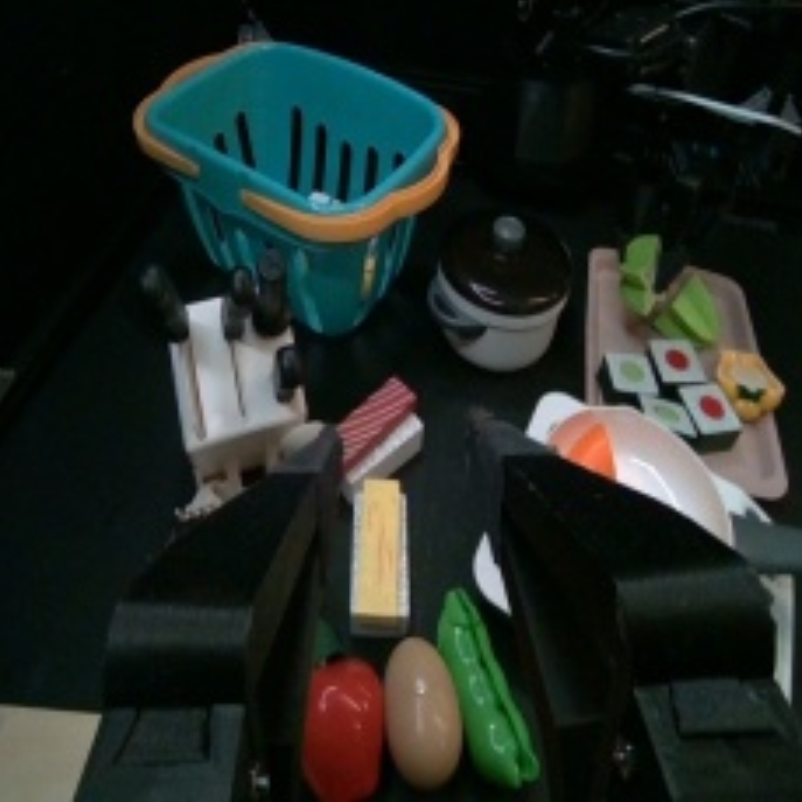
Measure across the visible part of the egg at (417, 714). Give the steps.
True size ≈ 4.2 cm
Edges: (386, 714), (460, 714)
Size in pixels = 460 − 386 = 74 px
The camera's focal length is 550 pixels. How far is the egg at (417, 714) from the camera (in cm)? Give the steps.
Distance from the camera = focal length × true size / size in pixels = 550 × 4.2 / 74 = 31.2 cm
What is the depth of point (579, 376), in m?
0.521
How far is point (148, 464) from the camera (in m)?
0.452
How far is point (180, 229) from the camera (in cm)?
63.1
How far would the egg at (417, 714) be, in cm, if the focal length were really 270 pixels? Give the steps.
Distance from the camera = focal length × true size / size in pixels = 270 × 4.2 / 74 = 15.3 cm
